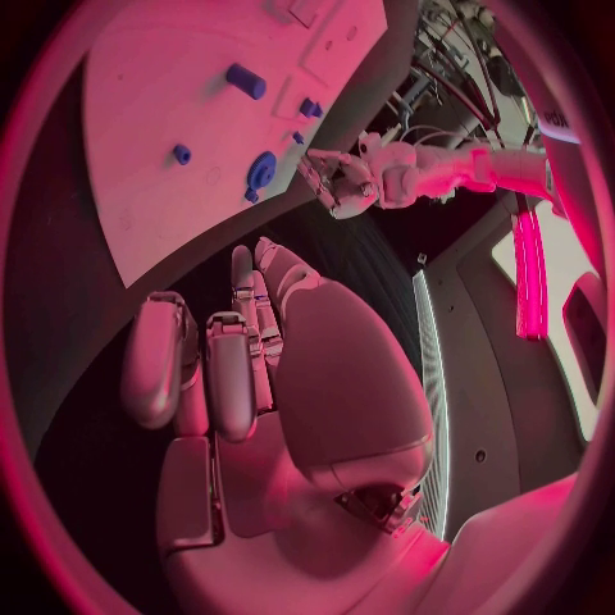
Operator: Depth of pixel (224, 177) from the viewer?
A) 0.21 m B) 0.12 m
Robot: A)
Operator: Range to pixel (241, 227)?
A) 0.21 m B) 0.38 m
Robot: B)
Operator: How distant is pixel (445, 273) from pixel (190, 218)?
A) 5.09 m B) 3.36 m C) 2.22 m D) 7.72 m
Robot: B)
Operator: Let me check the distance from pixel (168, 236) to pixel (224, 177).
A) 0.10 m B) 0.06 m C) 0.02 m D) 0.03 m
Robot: A)
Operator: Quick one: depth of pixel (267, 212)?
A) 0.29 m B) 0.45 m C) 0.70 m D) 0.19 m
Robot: B)
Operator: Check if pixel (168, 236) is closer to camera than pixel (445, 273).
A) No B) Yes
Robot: B)
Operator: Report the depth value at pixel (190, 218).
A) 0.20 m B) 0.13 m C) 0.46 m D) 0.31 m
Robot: A)
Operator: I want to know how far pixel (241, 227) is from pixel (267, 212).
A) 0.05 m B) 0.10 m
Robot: B)
